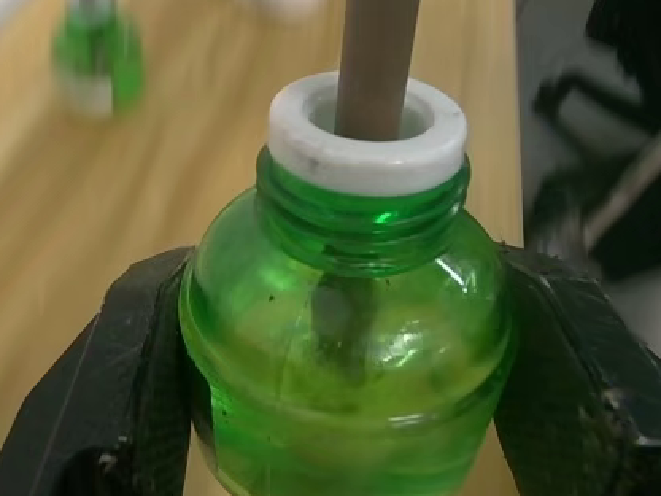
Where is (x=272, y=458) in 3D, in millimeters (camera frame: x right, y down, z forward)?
(-7, 25, 75)

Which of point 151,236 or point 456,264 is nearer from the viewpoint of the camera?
point 456,264

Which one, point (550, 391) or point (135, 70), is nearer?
point (550, 391)

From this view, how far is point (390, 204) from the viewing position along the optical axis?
0.065 meters

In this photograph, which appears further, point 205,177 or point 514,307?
point 205,177

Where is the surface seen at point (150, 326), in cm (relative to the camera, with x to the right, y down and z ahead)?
(-2.1, 0.9, 7.1)

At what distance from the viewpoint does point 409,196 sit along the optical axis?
0.213ft

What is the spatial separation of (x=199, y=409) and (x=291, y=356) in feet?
0.054

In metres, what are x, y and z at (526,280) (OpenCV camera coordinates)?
(0.025, 0.004, 0.081)

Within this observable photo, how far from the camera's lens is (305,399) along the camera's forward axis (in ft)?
0.228

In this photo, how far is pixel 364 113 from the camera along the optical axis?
6.6cm

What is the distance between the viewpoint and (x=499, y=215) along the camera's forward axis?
30.5cm

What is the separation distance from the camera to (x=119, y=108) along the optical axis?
30.9 cm

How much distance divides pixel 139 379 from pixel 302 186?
2.6 centimetres

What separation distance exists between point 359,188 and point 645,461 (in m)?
0.037

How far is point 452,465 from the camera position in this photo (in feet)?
0.258

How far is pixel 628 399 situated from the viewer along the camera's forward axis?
6.4cm

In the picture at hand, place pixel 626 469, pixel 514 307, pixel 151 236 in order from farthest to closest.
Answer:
pixel 151 236 → pixel 514 307 → pixel 626 469

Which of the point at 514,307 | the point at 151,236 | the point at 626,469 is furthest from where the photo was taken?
the point at 151,236

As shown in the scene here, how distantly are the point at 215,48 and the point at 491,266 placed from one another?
30.4 cm

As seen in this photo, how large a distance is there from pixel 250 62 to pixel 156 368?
0.301m

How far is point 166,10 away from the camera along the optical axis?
1.182 ft
